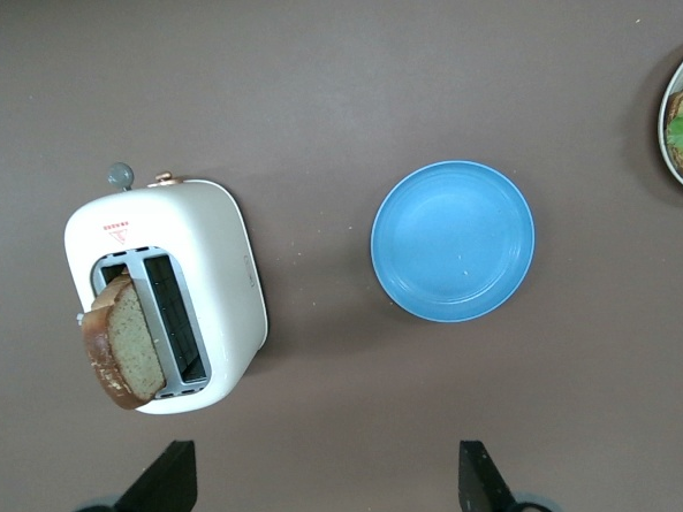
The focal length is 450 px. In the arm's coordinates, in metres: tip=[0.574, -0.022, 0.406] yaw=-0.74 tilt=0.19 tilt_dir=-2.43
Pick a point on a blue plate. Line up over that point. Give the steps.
Blue plate: pixel (452, 232)
Spot straight below the gripper: (356, 239)
Gap right in the picture: about 0.119 m
Gap up in the picture: about 0.007 m
Picture right, in the arm's axes = (cos(yaw), sin(yaw)) = (cos(-0.74), sin(-0.74)) = (0.738, -0.674)
Picture up, in the arm's axes = (-sin(yaw), cos(yaw)) = (0.674, 0.738)
Move = gap right * picture right + gap up * picture up = 0.119 * (0.738, -0.674) + 0.007 * (0.674, 0.738) = (0.093, -0.075) m
Target = tip + move = (0.574, -0.022) + (0.093, -0.075) = (0.667, -0.097) m
Distance to move = sqrt(0.093^2 + (-0.075)^2) = 0.119 m
Lined up before moving (within 0.02 m)? 0.119 >= 0.02, so no
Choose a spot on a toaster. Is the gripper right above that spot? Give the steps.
Toaster: pixel (175, 230)
Spot straight below the gripper: (356, 239)
Gap right in the picture: about -0.158 m
Gap up in the picture: about 0.040 m
Picture right, in the arm's axes = (cos(yaw), sin(yaw)) = (cos(-0.74), sin(-0.74)) = (0.738, -0.674)
Picture up, in the arm's axes = (-sin(yaw), cos(yaw)) = (0.674, 0.738)
Move = gap right * picture right + gap up * picture up = -0.158 * (0.738, -0.674) + 0.040 * (0.674, 0.738) = (-0.090, 0.136) m
Target = tip + move = (0.574, -0.022) + (-0.090, 0.136) = (0.484, 0.114) m
Distance to move = sqrt((-0.090)^2 + 0.136^2) = 0.163 m
Lined up (within 0.02 m)? 0.163 >= 0.02, so no
